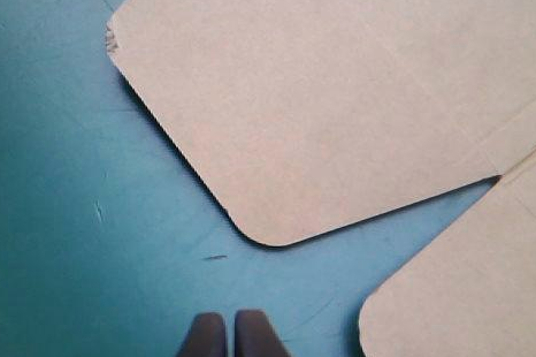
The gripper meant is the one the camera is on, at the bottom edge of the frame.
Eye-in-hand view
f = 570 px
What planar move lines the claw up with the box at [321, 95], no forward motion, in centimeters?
4 cm to the right, 3 cm up
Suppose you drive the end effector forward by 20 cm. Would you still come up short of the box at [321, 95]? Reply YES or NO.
NO
